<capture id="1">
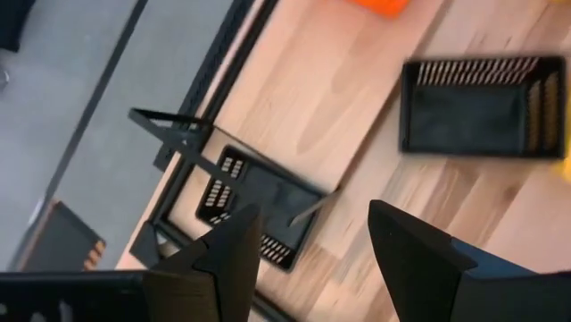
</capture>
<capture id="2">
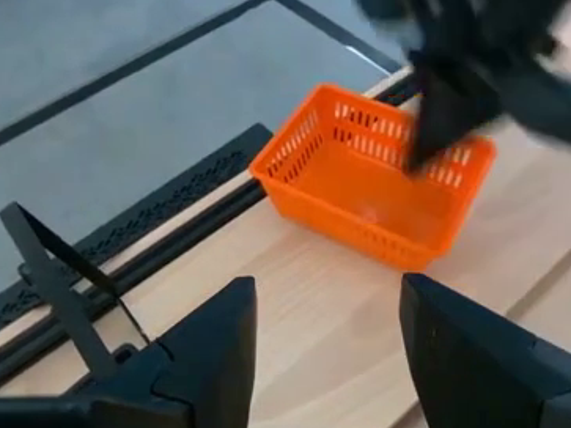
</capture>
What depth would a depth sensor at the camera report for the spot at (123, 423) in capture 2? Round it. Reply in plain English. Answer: It's about 0.04 m away.
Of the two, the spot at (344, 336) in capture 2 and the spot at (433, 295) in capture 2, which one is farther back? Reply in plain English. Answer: Farther: the spot at (344, 336) in capture 2
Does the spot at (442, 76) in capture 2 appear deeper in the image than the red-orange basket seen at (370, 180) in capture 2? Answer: No
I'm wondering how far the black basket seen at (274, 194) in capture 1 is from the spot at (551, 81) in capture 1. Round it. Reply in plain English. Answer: That's roughly 0.34 m.
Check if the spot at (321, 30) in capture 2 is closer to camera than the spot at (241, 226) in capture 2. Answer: No
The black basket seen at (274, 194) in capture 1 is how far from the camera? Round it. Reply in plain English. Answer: Somewhere near 0.41 m.
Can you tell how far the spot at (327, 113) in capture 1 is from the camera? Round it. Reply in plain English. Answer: Somewhere near 0.37 m.
